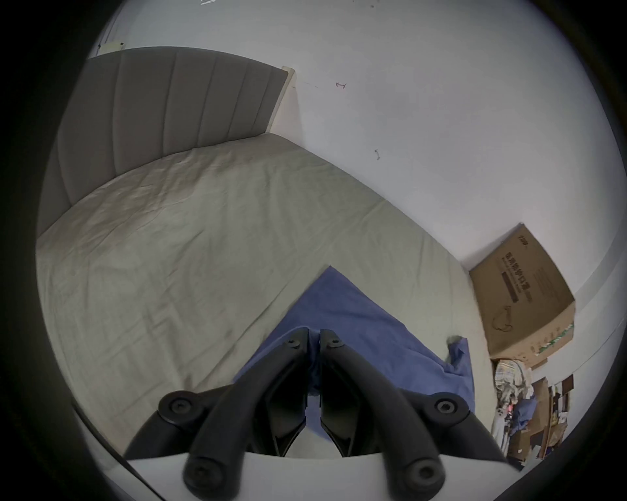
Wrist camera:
What depth does the camera see the spot at (x=155, y=267) at? Round it. Reply in plain English. -> The camera is 9 in from the spot at (x=155, y=267).
Camera distance of the spot at (x=377, y=95)? Round it. Reply in plain English. -> It's roughly 24 in from the lens.
The spot at (x=404, y=127) vs the spot at (x=380, y=176): is the first one nearer the camera? Yes or no? -> yes
How far apart, point to point, are the spot at (x=404, y=127) and the spot at (x=356, y=181)? Round it. Reply in plain English. -> About 14 in apart.
Checking: how far is the spot at (x=356, y=181) from my camera right now? Round it. Reply in plain English. -> About 34 in.
Could you tell me how far apart the spot at (x=155, y=267) and the spot at (x=380, y=176) really are? Round it. Reply in plain English. -> I'd say 38 in.
The spot at (x=432, y=109) is how far from the camera? Round it. Reply in plain English. -> Close to 22 in.
